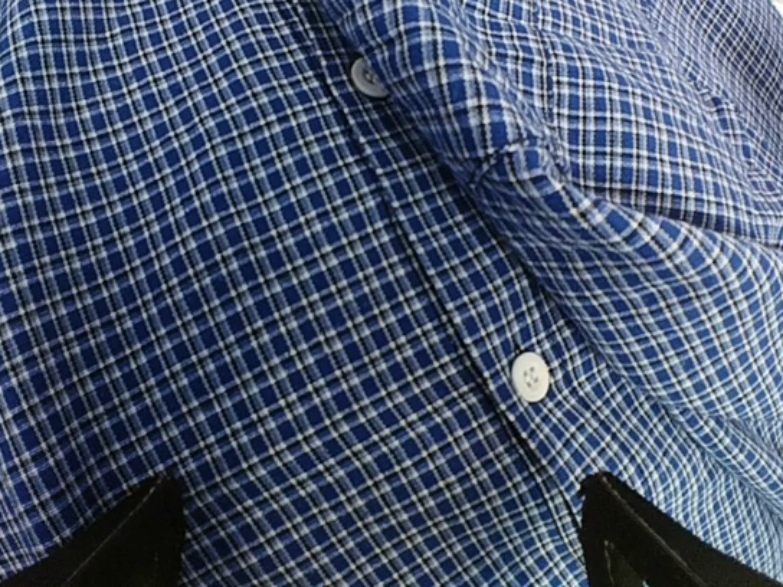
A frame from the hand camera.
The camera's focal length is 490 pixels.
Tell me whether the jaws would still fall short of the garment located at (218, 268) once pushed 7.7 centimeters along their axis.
No.
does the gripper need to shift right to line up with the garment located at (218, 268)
No.
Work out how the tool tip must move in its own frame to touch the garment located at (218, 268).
Left 3.8 centimeters, then up 3.9 centimeters, then forward 3.5 centimeters.
